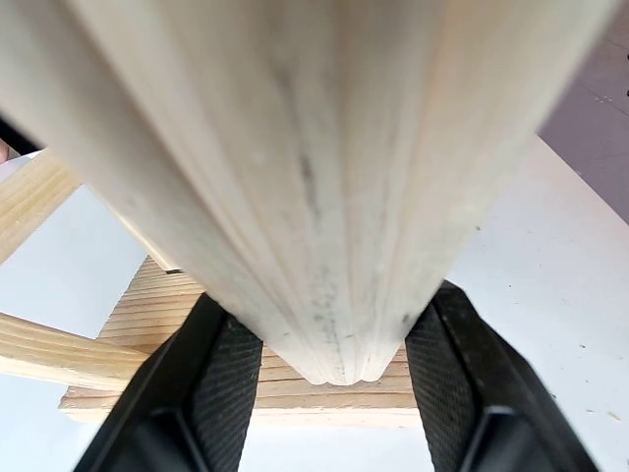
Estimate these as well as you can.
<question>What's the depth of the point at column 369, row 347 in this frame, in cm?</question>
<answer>about 8.0 cm</answer>
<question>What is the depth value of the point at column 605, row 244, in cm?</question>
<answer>about 19.9 cm</answer>
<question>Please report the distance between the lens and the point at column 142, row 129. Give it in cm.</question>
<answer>about 3.8 cm</answer>
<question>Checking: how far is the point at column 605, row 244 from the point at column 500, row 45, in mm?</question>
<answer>about 237 mm</answer>
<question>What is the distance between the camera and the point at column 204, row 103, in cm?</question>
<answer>about 3.5 cm</answer>
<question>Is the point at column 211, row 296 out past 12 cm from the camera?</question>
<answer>no</answer>
